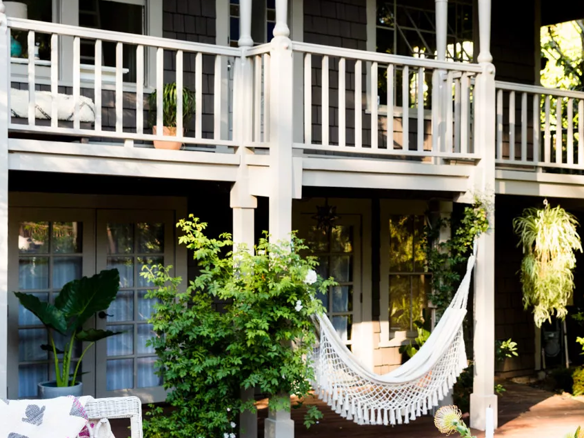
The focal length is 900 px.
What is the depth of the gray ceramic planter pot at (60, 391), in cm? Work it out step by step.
Edges: (37, 390), (82, 390)
Actual size ~ 32.9 cm
Size in pixels = 82 - 37 = 45 px
Distance from the camera = focal length * actual size / size in pixels = 900 * 32.9 / 45 = 658.0 cm
